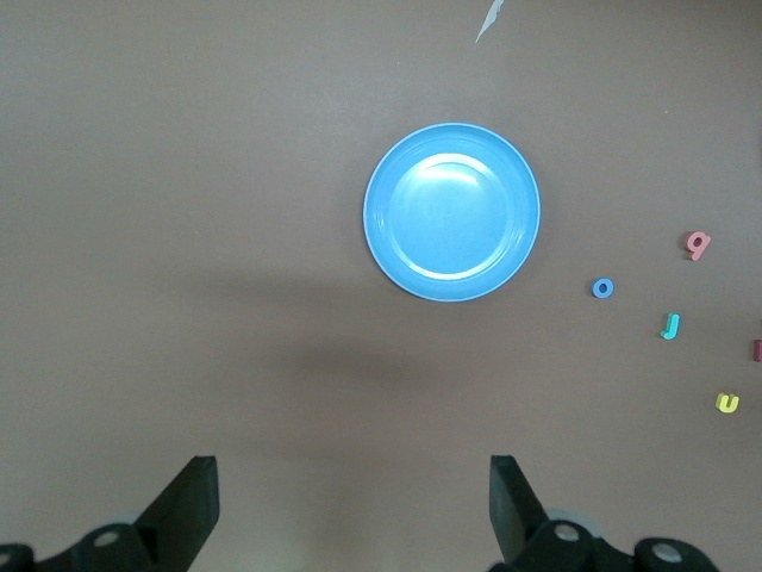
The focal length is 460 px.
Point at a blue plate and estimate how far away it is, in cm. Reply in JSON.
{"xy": [450, 213], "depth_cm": 53.0}
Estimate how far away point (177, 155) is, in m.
0.510
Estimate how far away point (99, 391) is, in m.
0.563
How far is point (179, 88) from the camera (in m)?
0.496
